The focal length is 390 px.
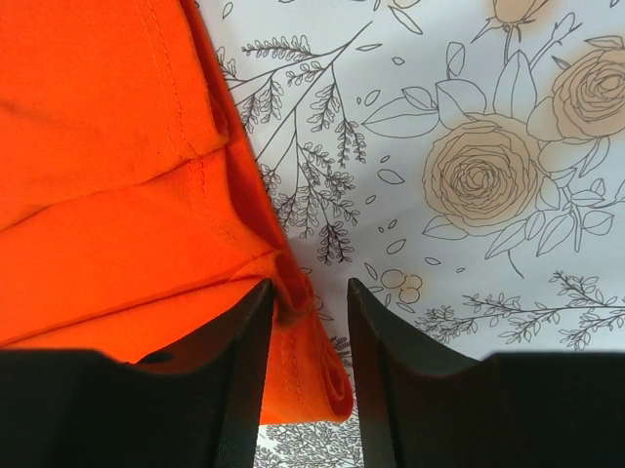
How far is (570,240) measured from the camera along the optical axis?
0.133m

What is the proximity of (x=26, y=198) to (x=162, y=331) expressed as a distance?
0.291ft

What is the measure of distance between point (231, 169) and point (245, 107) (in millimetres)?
24

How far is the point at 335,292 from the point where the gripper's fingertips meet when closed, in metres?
0.019

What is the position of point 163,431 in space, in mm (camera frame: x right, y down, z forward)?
(-21, 27, 53)

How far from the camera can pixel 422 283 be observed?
0.153 m

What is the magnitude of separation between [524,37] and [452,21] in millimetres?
22

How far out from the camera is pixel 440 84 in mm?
125

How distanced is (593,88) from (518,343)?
0.095m

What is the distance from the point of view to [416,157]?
0.136 metres

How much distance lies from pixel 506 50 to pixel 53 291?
233 millimetres

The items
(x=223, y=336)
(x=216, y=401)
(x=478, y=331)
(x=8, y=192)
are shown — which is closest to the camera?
(x=216, y=401)

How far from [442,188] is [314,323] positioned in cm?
7.4

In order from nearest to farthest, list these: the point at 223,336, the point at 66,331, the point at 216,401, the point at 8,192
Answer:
the point at 216,401
the point at 223,336
the point at 8,192
the point at 66,331

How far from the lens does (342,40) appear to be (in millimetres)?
128

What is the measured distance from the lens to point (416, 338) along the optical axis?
88 millimetres

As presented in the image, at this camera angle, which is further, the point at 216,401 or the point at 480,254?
the point at 480,254

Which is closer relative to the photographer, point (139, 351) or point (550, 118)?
point (550, 118)

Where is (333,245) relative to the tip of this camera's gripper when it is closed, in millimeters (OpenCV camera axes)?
(10, -16, 7)

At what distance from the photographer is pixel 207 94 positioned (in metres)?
0.135

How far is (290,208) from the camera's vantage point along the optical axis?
0.509 feet

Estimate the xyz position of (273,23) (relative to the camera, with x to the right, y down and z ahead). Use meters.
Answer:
(-0.013, -0.074, 0.131)

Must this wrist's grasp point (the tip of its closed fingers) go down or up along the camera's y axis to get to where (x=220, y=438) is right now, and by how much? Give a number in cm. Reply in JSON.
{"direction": "down", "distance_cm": 1.8}

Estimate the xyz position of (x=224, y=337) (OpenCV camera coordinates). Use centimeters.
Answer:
(-2.0, 2.3, 8.8)

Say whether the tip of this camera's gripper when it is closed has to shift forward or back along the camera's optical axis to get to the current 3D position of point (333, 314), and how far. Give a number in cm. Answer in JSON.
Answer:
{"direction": "forward", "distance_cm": 1.9}

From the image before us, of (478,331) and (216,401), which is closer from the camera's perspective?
(216,401)

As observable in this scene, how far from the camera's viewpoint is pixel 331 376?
16.4 centimetres
